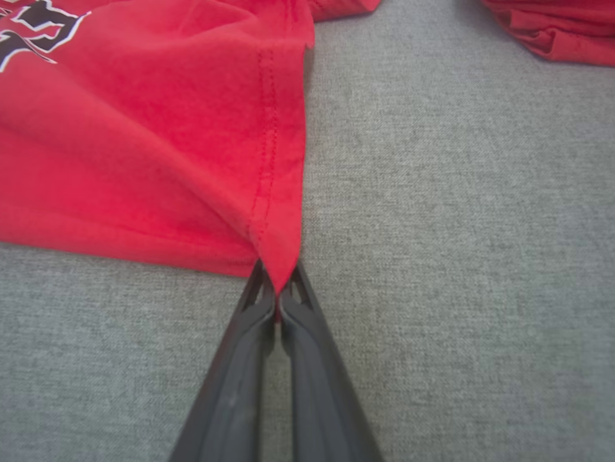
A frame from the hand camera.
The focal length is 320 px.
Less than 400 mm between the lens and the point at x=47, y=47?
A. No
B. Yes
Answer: B.
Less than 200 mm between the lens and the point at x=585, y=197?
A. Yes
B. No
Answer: A.
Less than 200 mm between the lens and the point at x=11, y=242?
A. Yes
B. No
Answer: A.
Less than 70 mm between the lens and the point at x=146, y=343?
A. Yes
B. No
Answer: B.
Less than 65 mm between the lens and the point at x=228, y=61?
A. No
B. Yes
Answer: A.
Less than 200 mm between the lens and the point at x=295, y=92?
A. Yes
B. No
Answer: A.
